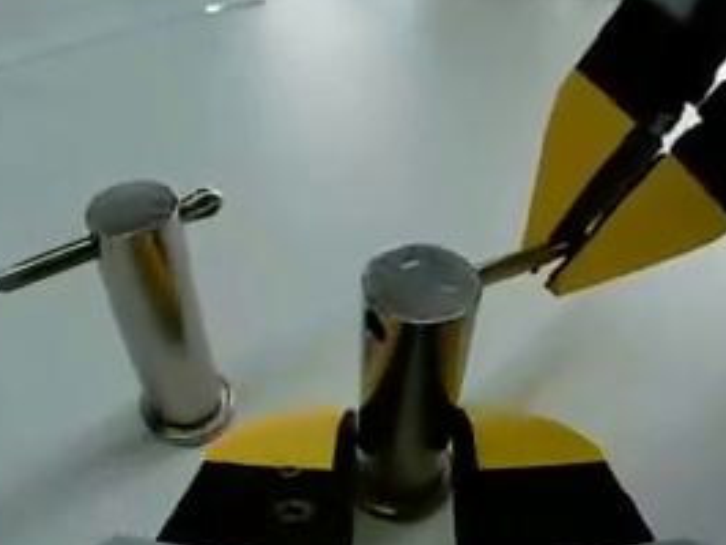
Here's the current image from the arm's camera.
1. What's the range from the camera to the spot at [143, 371], in metres?
~0.127 metres
2. From this vantage point, how far off is the spot at [554, 283], in metres?
~0.134 metres
3. How much distance separates the camera from the spot at [475, 423], in metres?
~0.106 metres
4. Distance of the spot at [83, 499] from the lens, in metres?
~0.123 metres
5. What's the distance from my viewpoint to the spot at [42, 357], in metres?
~0.156 metres
6. Compare the depth of the spot at [472, 23] and the spot at [324, 236]; which is closer to the camera?
the spot at [324, 236]
